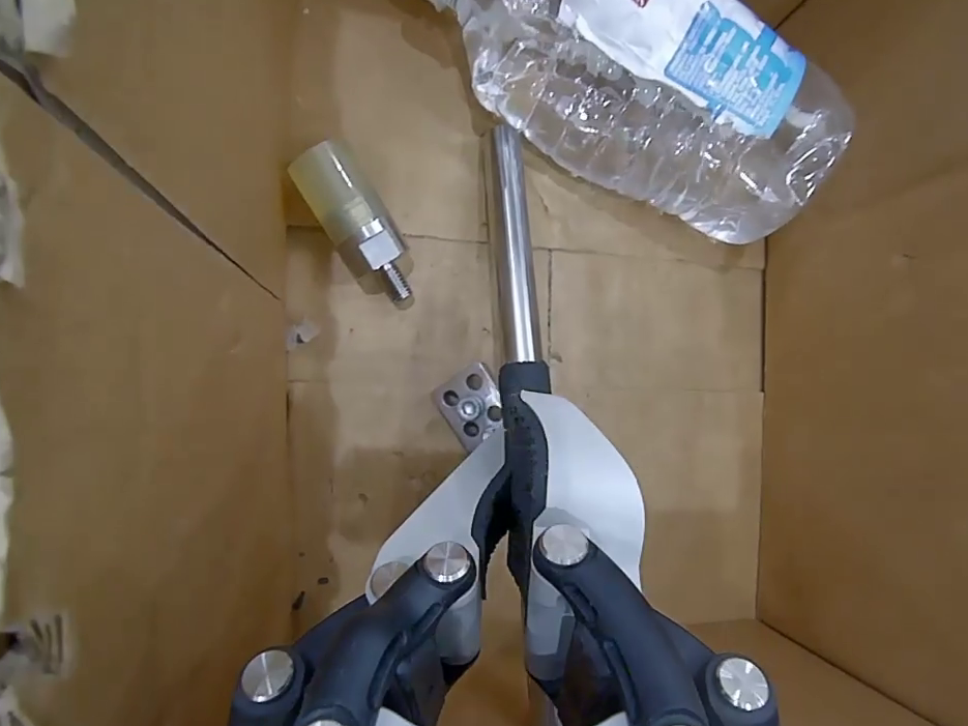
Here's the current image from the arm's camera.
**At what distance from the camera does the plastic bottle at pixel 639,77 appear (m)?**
About 0.170 metres.

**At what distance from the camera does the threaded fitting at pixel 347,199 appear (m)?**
About 0.181 metres.

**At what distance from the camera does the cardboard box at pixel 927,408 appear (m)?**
About 0.160 metres.

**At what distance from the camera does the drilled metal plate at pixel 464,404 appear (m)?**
About 0.202 metres.

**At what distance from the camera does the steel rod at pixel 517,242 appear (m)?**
About 0.193 metres.

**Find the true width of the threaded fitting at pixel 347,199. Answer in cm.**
About 2.3 centimetres.

